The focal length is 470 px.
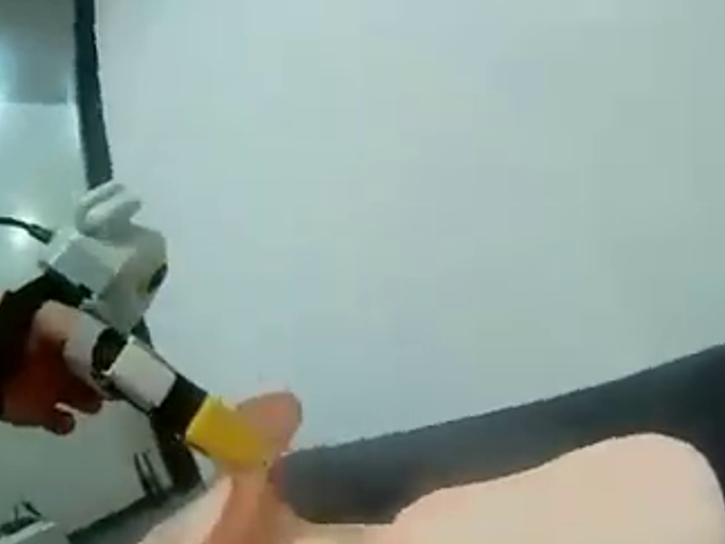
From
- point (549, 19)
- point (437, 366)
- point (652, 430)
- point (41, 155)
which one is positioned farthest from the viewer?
point (41, 155)

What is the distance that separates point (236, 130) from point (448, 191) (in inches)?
16.11

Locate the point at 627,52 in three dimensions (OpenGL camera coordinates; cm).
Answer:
(29.0, 26.4, -43.6)

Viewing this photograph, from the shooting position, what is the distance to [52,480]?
69.2cm

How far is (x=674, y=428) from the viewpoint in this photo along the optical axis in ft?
0.850

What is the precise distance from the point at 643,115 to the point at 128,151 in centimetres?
101.9

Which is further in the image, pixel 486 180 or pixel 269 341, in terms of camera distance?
pixel 269 341

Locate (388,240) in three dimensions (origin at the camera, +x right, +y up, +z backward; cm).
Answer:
(3.4, 4.3, -63.7)

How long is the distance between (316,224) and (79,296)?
0.470m

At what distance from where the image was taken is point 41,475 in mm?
677

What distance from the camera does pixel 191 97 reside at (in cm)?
84.7

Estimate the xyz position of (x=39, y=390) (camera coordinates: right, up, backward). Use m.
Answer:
(-0.223, -0.070, -0.260)

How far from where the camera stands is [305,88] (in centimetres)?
69.2

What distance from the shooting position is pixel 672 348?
0.436 m

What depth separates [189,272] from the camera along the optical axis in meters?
0.880

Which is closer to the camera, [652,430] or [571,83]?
[652,430]

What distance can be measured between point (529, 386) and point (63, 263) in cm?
50.7

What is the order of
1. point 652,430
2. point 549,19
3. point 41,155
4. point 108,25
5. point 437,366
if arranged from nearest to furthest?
point 652,430 < point 549,19 < point 437,366 < point 41,155 < point 108,25

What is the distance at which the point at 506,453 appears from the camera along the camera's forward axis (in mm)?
373

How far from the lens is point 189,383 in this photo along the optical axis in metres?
0.239

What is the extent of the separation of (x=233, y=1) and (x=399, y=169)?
51.3 centimetres

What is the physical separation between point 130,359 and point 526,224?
448 mm

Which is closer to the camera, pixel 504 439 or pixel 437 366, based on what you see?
pixel 504 439
